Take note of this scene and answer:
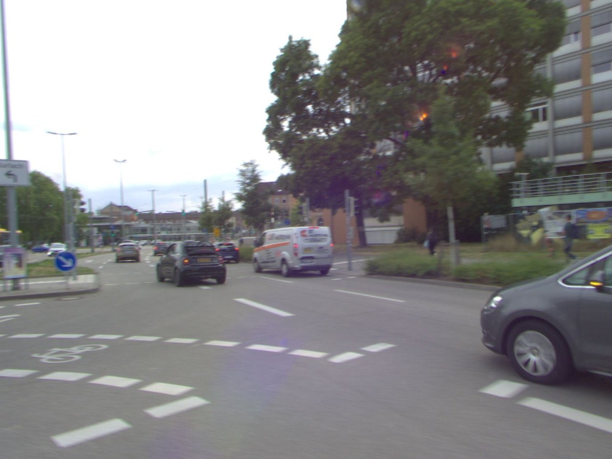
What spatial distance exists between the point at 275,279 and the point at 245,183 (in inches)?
597

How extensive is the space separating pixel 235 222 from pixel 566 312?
38.5m

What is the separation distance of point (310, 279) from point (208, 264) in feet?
12.8

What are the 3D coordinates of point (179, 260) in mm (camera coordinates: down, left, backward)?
(987, 4152, -14598)

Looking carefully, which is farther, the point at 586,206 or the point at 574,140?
the point at 574,140

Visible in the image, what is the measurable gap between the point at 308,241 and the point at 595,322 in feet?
44.3

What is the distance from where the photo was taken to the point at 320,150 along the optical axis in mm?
28705

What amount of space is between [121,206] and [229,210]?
3330 centimetres

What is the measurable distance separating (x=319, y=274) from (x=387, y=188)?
429 inches

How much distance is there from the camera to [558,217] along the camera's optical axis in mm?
19889

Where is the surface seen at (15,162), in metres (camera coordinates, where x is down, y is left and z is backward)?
(-1.97, 8.83, -13.86)

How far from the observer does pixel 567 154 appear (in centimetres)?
4493

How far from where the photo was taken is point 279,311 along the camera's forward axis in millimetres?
9296

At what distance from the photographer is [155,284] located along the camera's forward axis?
15.9m

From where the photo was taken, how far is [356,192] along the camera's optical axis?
116 feet

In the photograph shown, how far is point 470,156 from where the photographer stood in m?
14.3

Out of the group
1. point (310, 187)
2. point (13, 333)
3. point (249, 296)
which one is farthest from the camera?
point (310, 187)

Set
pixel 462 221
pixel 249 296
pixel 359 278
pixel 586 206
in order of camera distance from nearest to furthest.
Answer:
pixel 249 296
pixel 359 278
pixel 586 206
pixel 462 221

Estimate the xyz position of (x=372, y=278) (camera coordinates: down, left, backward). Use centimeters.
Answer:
(177, -249, -1623)

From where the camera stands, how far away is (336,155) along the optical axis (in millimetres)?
28419

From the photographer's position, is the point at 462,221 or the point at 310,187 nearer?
the point at 310,187

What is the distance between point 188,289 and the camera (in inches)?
550

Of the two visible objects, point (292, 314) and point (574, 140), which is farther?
point (574, 140)
